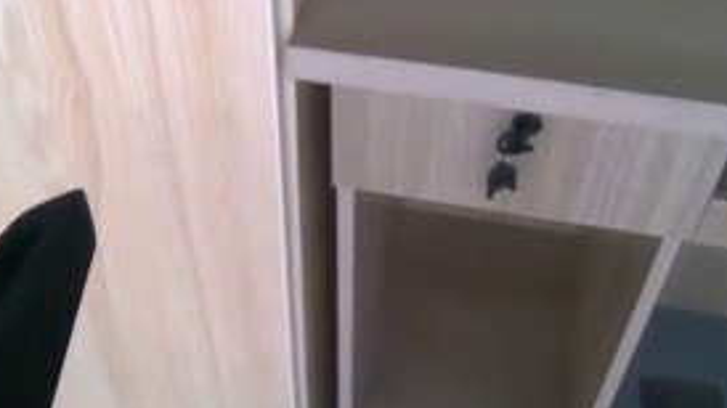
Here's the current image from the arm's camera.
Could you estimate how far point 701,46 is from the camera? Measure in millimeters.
632 millimeters.

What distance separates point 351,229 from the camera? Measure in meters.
0.760 meters.

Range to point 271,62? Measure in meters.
Maybe 0.623 meters.

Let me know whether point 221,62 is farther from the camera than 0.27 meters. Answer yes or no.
yes

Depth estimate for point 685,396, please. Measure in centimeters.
118.8 centimeters from the camera.

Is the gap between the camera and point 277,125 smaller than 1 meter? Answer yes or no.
yes

